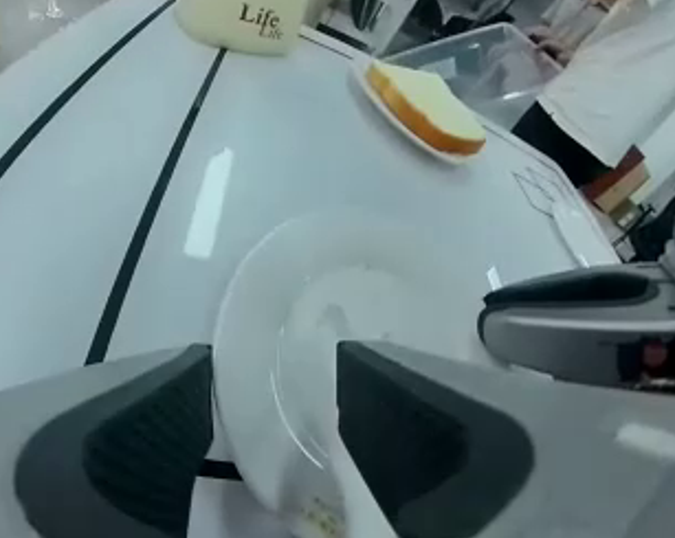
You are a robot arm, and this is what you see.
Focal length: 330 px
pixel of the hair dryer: Not in this picture
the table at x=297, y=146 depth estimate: 22.0 cm
